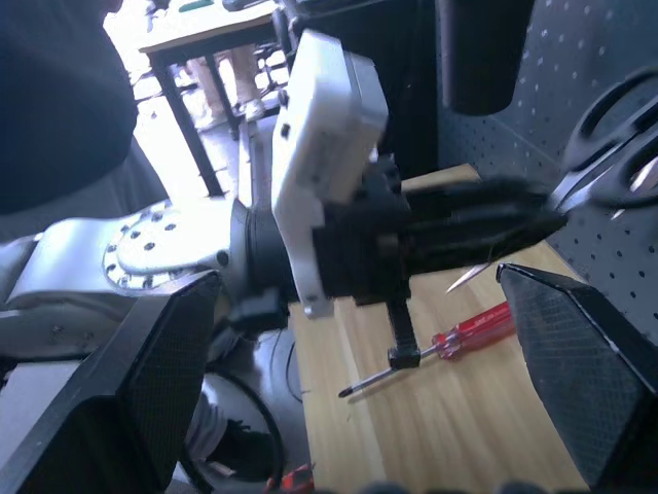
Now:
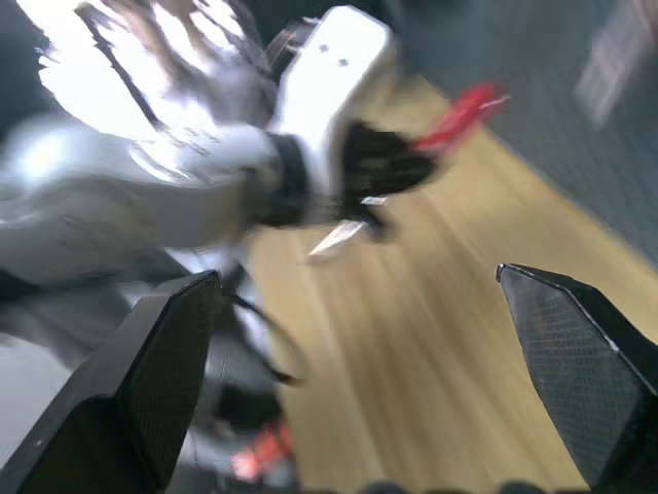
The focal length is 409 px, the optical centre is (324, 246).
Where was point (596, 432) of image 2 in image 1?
on the gripper
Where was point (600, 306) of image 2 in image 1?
on the gripper
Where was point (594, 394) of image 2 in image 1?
on the gripper
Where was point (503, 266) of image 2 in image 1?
on the gripper
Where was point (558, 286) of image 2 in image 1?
on the gripper
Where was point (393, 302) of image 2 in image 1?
hidden
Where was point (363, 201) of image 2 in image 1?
moved
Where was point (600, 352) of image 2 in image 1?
on the gripper
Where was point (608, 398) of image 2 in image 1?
on the gripper
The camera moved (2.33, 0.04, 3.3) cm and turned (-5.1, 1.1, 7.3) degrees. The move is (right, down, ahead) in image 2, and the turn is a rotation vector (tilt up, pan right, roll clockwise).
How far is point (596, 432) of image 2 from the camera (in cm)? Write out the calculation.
Same point in image 1: it moves with the camera, so can't triangulate
Depth ≈ 6.8 cm
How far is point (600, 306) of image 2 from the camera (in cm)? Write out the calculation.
Same point in image 1: it moves with the camera, so can't triangulate
Depth ≈ 7.3 cm
